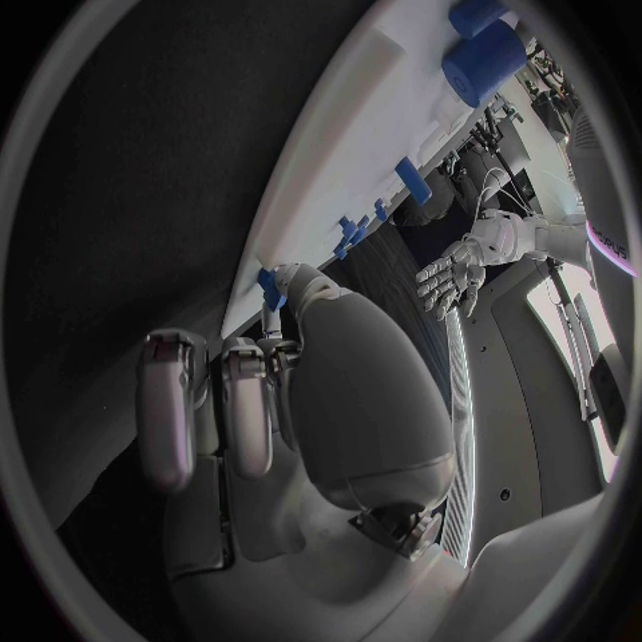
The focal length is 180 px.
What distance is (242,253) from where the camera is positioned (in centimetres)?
10.7

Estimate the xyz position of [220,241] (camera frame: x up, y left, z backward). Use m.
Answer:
(0.033, 0.049, -0.082)

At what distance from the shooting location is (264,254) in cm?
9.9

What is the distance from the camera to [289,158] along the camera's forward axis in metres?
0.066

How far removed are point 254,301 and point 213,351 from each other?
7.8cm

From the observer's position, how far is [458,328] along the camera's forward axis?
223.9 cm

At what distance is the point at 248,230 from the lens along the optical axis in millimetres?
96

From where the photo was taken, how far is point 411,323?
143.7 centimetres

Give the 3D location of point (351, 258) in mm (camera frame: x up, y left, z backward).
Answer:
(330, -234, -1162)

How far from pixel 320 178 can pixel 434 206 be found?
61.14 inches

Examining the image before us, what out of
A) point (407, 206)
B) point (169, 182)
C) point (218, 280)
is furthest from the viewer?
point (407, 206)

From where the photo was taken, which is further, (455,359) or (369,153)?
(455,359)

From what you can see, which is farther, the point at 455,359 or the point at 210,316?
the point at 455,359

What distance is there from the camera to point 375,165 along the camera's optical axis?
0.330 ft

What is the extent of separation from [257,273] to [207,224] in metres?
0.069

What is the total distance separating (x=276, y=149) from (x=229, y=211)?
0.031 metres

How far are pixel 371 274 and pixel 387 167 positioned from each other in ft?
3.943

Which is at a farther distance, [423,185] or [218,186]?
[423,185]

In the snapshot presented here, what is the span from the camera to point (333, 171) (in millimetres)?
73

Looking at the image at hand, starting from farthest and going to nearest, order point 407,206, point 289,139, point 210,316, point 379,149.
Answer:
point 407,206, point 210,316, point 379,149, point 289,139

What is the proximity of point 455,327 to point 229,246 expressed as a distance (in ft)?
10.203

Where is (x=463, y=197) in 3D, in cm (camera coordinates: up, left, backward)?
(137.2, -204.4, -177.6)

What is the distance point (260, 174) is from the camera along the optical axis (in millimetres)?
69
